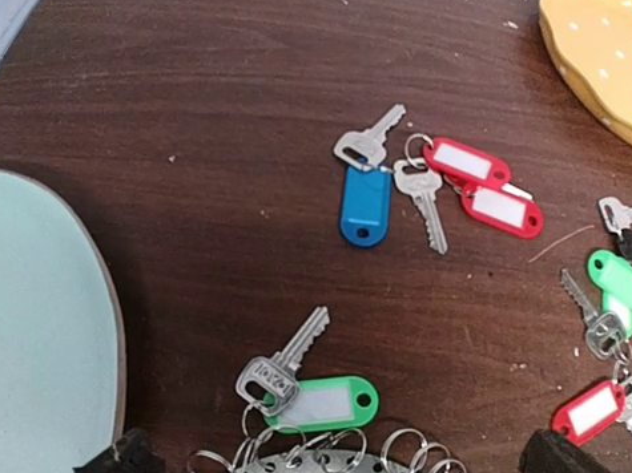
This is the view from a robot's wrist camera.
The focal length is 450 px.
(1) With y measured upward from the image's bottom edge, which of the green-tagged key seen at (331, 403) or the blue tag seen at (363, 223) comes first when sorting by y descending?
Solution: the blue tag
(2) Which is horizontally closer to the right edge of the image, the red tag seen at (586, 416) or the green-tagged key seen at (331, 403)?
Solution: the red tag
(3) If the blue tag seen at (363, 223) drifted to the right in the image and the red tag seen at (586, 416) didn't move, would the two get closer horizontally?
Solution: yes
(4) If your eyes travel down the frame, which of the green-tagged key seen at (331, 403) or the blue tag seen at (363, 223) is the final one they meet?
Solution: the green-tagged key
